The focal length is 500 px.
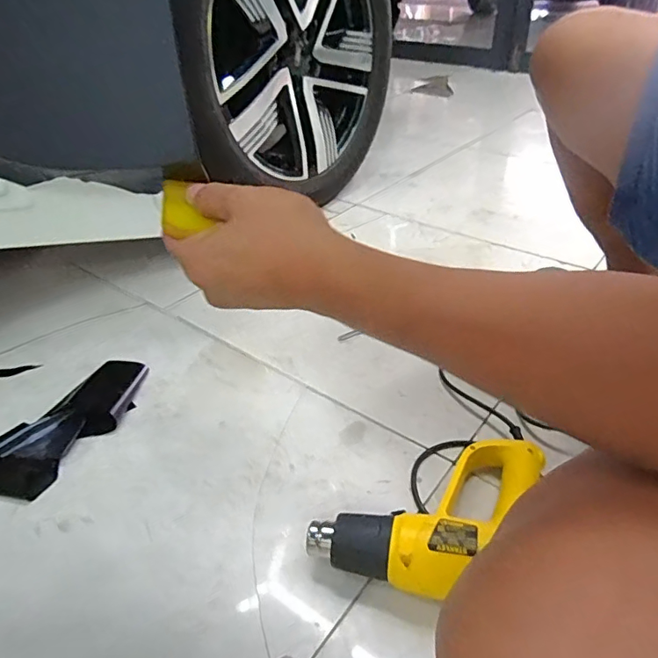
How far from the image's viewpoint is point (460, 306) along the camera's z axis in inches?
9.71

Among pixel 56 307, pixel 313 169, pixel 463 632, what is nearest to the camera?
pixel 463 632

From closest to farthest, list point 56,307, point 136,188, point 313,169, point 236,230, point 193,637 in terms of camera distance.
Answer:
point 236,230, point 136,188, point 193,637, point 56,307, point 313,169

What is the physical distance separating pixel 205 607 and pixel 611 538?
1.397 feet

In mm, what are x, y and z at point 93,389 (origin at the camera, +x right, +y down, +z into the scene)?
(-339, 89, 744)

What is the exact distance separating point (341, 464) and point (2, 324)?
68.0cm

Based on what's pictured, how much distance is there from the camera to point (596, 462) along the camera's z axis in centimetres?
26.9

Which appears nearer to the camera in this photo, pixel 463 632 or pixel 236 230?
pixel 463 632

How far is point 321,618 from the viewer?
19.04 inches

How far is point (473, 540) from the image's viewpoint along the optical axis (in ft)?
1.491

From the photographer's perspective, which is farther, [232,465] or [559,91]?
[232,465]

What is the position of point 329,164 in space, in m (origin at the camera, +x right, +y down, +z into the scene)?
(0.003, -0.410, 1.263)

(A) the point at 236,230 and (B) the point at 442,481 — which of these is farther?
(B) the point at 442,481

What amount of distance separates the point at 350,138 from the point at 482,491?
0.986 m

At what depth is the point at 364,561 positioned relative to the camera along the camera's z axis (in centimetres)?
48.8

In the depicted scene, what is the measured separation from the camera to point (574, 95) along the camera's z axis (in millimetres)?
548

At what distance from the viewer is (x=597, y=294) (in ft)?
0.776

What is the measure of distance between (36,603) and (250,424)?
0.301m

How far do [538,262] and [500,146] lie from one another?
866 millimetres

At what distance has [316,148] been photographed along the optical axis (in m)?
1.223

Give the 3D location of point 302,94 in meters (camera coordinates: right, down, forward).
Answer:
(-0.056, -0.526, 1.142)

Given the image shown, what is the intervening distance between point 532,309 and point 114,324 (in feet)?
2.728

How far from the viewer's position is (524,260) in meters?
1.016
